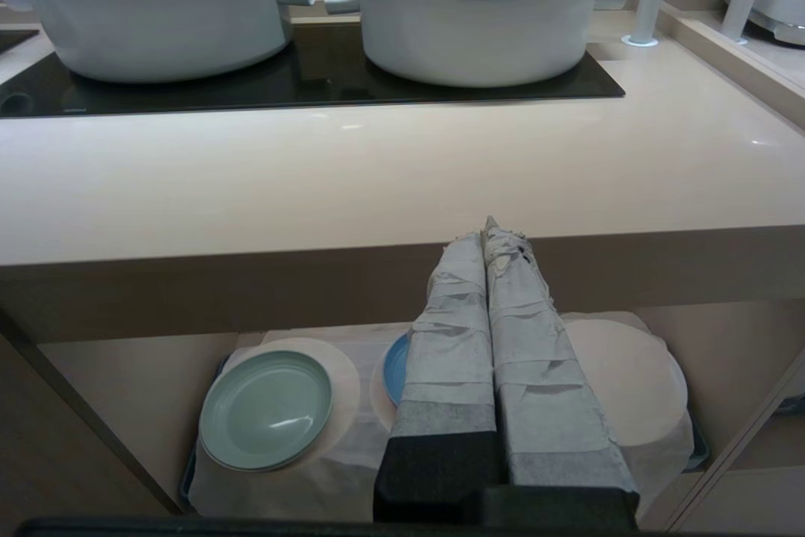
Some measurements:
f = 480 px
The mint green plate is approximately 18.8 cm in width.
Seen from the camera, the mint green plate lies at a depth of 72.6 cm.
